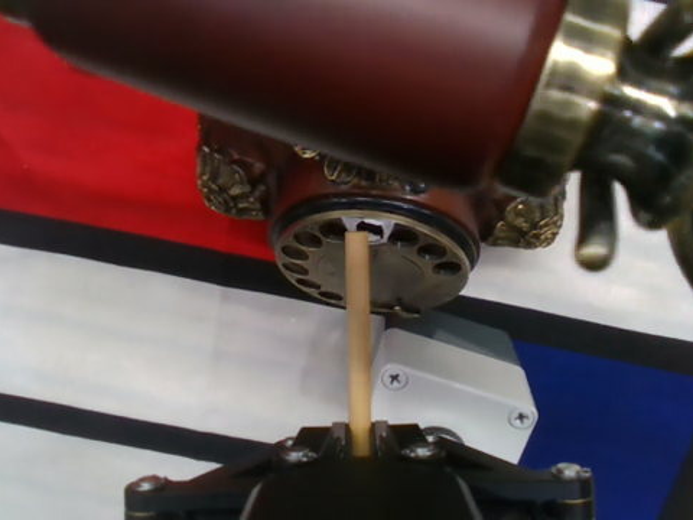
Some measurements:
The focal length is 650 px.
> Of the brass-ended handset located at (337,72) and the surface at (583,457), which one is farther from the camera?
the surface at (583,457)
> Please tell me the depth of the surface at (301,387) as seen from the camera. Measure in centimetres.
approximately 39.4 centimeters
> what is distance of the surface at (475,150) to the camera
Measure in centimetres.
approximately 7.8 centimeters
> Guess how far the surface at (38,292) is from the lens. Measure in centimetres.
approximately 38.7 centimeters
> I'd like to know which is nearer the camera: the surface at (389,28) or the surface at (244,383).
the surface at (389,28)
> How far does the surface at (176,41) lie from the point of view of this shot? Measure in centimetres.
approximately 7.6 centimeters
